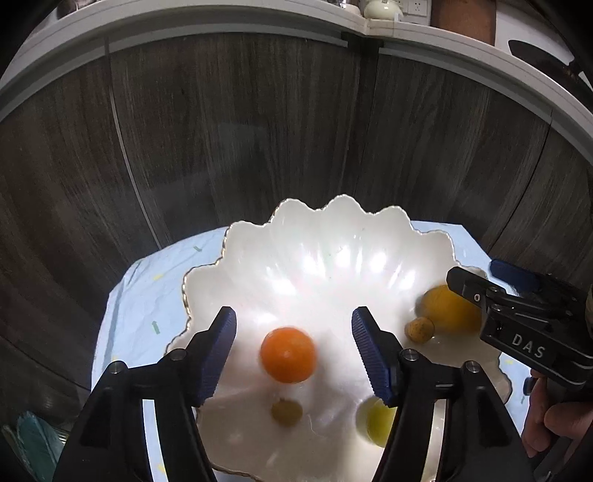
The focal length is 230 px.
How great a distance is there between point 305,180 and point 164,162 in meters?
0.292

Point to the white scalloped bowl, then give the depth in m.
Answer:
(259, 267), 0.208 m

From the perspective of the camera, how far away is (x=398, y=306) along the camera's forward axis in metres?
0.222

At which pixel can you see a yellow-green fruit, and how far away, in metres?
(377, 421), 0.119 metres

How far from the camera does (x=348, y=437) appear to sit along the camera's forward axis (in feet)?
0.437

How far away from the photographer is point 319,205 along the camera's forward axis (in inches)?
21.69

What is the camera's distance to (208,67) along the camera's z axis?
198mm

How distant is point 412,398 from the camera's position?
0.171 ft

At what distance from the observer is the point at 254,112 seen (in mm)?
288

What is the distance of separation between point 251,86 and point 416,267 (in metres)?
0.319

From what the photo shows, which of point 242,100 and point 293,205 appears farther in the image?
point 242,100

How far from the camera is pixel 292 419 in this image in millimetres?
144

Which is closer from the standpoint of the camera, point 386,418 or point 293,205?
point 386,418

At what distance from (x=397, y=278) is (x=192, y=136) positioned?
0.308 m

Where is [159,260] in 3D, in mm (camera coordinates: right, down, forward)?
(-169, 10, 252)

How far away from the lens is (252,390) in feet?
0.507

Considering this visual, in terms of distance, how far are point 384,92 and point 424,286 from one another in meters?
0.373

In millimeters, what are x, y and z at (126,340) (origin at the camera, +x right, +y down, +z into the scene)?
(-172, 90, 174)

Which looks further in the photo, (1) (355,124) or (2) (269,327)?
(1) (355,124)
